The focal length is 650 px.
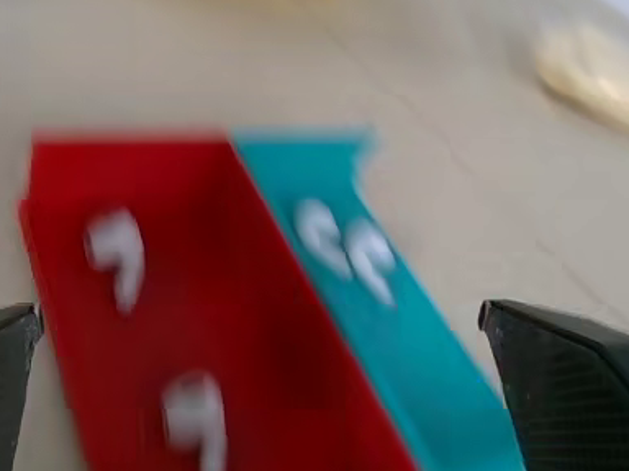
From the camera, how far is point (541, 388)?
89mm

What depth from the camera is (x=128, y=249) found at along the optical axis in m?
0.214

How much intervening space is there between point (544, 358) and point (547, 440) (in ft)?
0.035

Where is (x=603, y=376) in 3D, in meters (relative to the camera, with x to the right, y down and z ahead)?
(0.032, 0.016, 0.075)

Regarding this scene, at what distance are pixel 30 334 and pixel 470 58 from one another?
44.4 centimetres

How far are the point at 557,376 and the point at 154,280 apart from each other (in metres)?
0.162

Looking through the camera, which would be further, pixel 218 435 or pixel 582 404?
pixel 218 435

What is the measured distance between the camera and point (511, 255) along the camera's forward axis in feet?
1.060

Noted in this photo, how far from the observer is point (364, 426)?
0.186 metres

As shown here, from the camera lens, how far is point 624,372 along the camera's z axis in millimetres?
74

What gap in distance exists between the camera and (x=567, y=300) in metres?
0.313

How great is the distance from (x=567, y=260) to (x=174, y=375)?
0.223 metres

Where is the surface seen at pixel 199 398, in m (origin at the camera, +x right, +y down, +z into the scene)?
(-0.034, 0.048, 0.184)

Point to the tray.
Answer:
(276, 427)

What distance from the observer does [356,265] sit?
25.9cm

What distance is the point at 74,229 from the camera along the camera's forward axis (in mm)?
221
